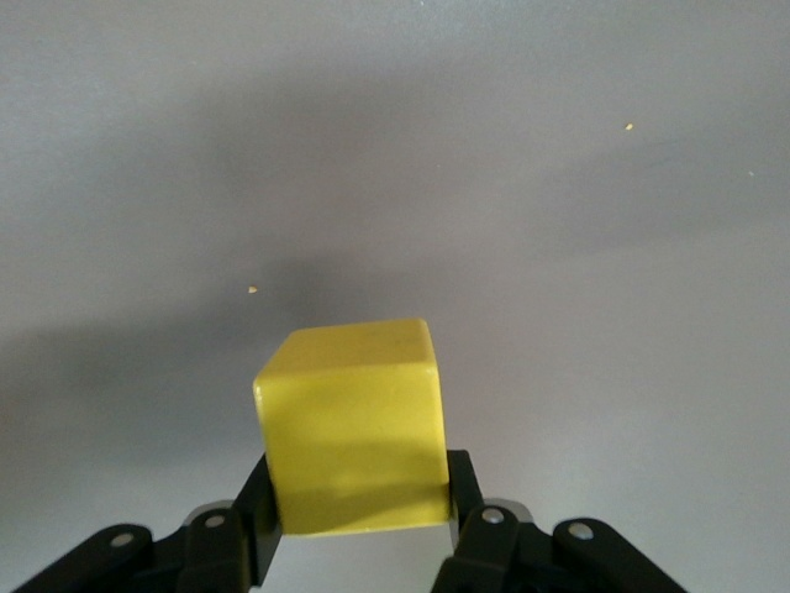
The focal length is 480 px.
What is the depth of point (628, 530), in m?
0.45
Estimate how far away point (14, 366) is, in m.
0.35
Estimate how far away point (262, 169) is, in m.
0.28
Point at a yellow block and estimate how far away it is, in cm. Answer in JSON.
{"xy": [347, 394], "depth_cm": 11.9}
